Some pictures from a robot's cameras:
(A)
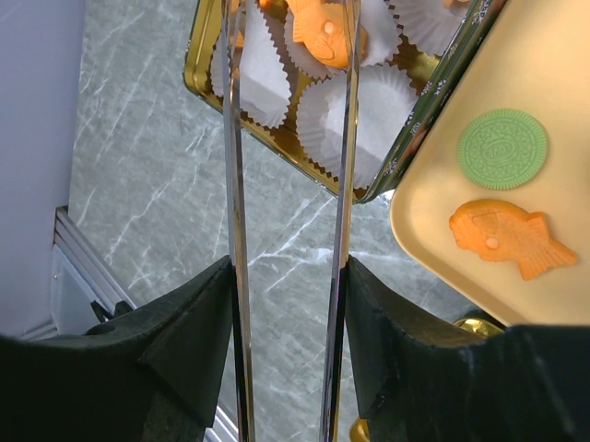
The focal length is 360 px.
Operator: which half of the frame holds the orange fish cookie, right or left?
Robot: right
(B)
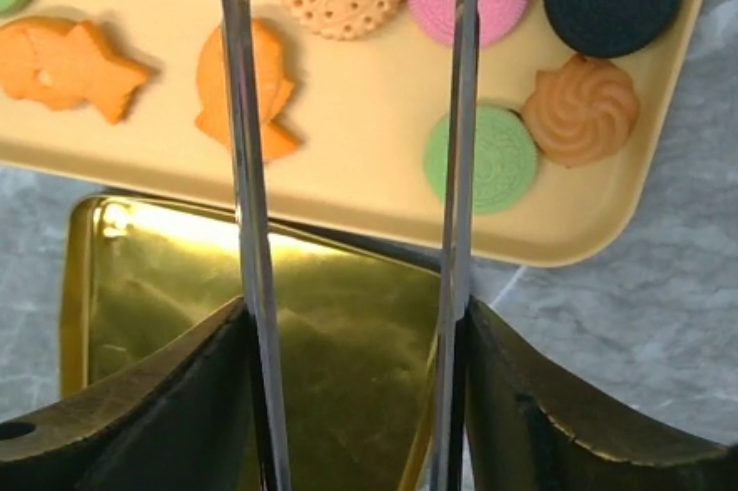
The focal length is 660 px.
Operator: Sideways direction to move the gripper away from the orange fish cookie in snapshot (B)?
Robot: right
